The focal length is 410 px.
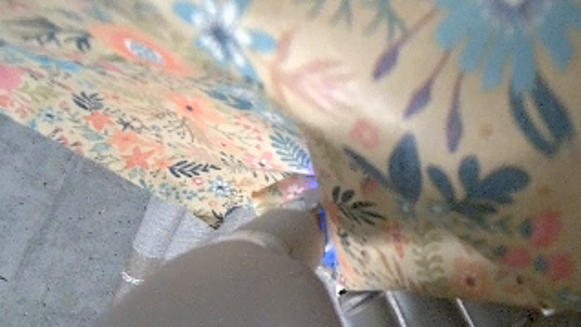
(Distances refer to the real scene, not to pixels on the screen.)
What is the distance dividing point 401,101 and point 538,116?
20 mm

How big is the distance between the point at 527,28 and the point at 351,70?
0.084 ft

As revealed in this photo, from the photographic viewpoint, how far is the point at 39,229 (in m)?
0.888

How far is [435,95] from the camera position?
0.060 meters

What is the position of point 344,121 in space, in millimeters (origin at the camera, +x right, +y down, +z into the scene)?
(9, -6, 69)

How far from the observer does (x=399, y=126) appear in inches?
2.51

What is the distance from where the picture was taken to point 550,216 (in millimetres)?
57

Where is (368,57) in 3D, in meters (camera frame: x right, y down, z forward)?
(0.012, -0.014, 0.063)

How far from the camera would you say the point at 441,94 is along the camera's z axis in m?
0.059

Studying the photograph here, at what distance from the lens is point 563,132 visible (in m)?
0.052

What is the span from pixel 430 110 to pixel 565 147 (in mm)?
21

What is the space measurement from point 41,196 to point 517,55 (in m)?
0.954

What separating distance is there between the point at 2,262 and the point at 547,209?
983mm

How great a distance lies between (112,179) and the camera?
942 mm

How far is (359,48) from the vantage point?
6.3 centimetres

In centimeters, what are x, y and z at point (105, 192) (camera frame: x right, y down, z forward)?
(-35.3, 6.3, 93.9)

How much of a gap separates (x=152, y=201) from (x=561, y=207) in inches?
37.94

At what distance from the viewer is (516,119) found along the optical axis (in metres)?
0.055
